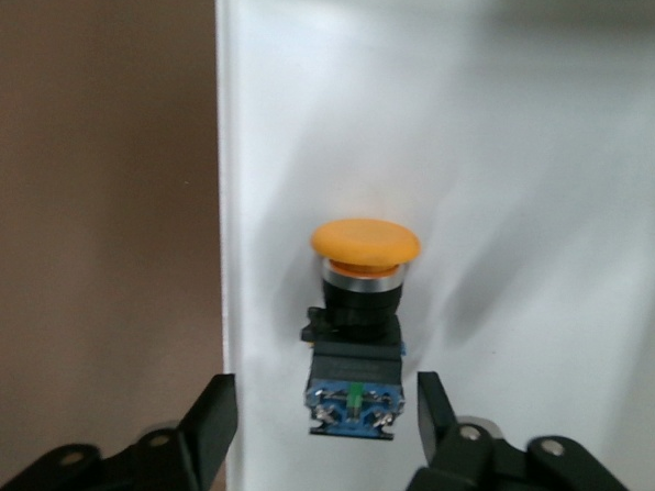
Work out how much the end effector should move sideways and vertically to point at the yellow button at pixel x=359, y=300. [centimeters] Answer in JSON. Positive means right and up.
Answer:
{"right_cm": 1.3, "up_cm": 3.0}
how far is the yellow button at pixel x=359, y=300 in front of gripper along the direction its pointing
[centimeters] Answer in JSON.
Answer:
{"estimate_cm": 2.0}
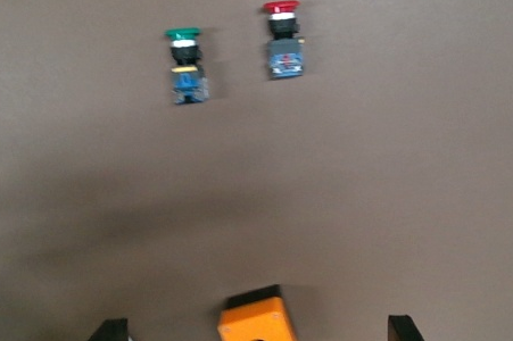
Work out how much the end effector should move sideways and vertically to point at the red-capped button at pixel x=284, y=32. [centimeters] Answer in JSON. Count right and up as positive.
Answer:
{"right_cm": 1.0, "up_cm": 16.2}
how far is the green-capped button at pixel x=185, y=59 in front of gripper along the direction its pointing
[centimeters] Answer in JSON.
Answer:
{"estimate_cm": 31.7}
